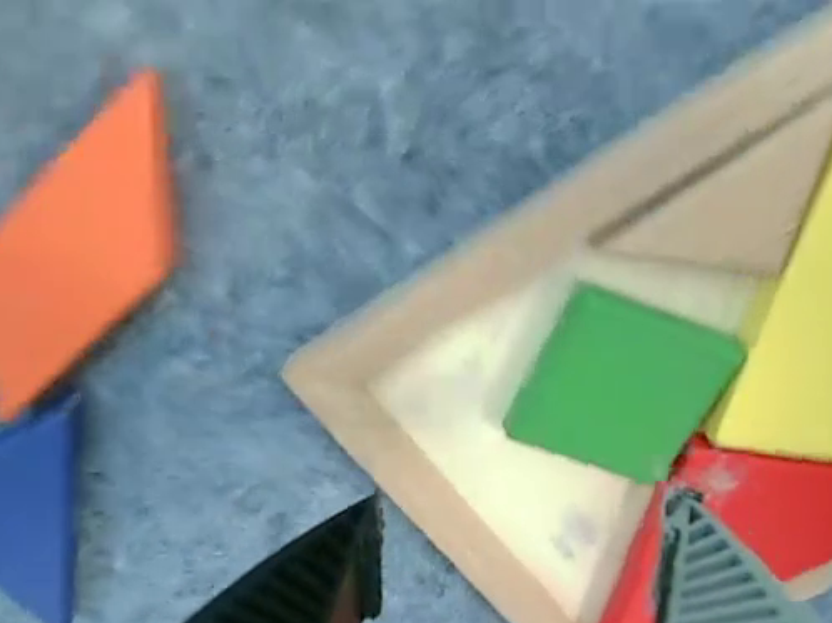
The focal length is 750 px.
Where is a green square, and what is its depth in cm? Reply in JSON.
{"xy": [625, 379], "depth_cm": 14.5}
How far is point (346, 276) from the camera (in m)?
0.146
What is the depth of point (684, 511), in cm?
11.5
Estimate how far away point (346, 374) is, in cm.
14.8
